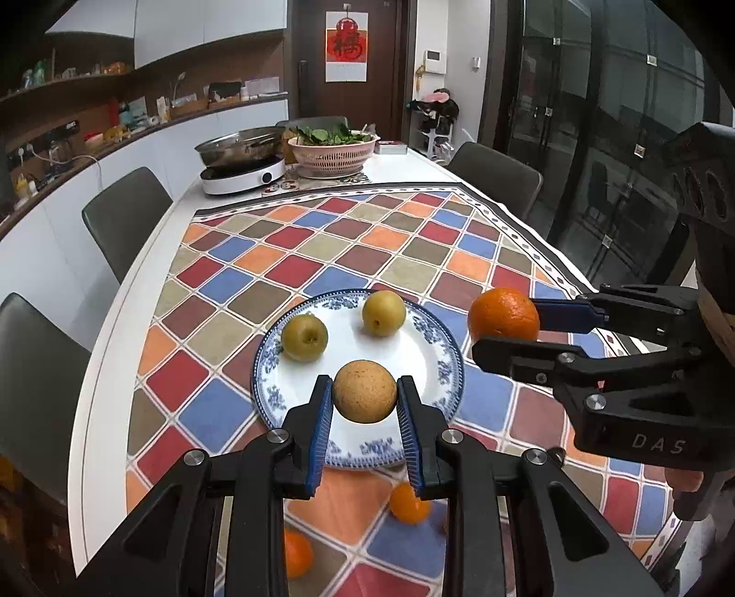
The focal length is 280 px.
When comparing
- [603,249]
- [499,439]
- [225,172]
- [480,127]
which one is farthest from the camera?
[480,127]

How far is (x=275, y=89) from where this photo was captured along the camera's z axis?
1.445 meters

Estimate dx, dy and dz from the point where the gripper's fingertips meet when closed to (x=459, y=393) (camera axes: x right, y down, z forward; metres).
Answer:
(0.094, 0.046, 0.129)

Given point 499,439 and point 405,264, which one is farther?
point 405,264

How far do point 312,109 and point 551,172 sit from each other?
5.876ft

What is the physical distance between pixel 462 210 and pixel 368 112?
1.964 metres

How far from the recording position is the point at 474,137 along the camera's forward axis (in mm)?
1615

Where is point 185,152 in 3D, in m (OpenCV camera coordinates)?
(-1.161, -1.039, 1.345)

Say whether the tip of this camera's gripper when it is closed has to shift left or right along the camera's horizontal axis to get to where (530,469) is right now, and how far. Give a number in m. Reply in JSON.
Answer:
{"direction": "right", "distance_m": 0.046}

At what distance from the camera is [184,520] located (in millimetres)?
42

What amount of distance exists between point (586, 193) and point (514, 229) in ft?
3.303

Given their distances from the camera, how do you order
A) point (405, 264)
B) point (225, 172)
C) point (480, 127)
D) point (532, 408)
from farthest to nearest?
point (480, 127), point (225, 172), point (405, 264), point (532, 408)

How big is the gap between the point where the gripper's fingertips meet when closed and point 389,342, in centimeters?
18.9

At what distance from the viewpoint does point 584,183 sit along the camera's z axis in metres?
0.994

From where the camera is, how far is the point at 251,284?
15.39 inches

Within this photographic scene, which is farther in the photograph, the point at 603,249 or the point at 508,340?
the point at 603,249

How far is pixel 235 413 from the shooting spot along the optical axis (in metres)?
0.251

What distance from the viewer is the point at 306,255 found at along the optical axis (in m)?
0.443

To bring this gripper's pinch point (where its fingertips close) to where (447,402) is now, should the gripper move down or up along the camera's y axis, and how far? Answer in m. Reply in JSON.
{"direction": "down", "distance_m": 0.052}

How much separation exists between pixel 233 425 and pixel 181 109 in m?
2.059

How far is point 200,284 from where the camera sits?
392 mm

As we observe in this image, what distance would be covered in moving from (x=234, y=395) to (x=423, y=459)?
251mm

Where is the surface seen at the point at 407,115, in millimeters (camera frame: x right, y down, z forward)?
(348, -1601, 1873)

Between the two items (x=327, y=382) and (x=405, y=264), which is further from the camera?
(x=405, y=264)

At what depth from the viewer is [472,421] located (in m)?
0.251

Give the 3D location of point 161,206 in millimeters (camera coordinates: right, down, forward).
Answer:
(-675, -353, 717)

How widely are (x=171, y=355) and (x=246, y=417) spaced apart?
14.3cm
